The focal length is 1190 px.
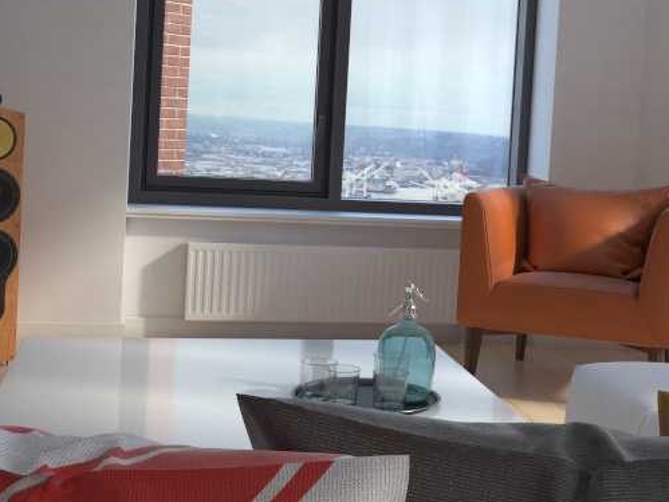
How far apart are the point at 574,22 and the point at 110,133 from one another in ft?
7.25

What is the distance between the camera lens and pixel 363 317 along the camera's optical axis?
18.5 ft

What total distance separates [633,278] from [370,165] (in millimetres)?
1675

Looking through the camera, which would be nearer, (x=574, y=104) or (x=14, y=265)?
(x=14, y=265)

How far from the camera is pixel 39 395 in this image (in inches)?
103

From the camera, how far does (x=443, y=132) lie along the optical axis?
19.7ft

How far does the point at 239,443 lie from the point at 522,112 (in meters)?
3.96

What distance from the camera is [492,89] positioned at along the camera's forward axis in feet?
19.8

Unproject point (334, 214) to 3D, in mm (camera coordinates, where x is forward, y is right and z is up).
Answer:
(5681, 2, 176)

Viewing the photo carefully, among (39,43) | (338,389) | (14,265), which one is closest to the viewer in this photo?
(338,389)

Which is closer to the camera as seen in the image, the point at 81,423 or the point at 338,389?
the point at 81,423

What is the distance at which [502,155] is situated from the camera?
608 cm

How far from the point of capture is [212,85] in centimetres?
582

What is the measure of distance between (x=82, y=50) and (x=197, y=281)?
1135mm

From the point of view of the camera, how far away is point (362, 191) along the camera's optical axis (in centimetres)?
599

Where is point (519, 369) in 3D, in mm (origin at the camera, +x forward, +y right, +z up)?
(5220, 814, -523)

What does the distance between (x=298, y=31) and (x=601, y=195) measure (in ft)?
5.89

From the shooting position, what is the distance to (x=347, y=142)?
19.5ft

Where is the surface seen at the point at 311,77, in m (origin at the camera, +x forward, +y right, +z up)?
(5.89, -0.11, 0.86)

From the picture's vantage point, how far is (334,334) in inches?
225

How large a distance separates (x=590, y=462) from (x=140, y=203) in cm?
486

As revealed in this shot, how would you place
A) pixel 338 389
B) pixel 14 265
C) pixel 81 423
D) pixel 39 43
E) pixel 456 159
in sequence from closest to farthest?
pixel 81 423, pixel 338 389, pixel 14 265, pixel 39 43, pixel 456 159

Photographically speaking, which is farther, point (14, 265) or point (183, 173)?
point (183, 173)
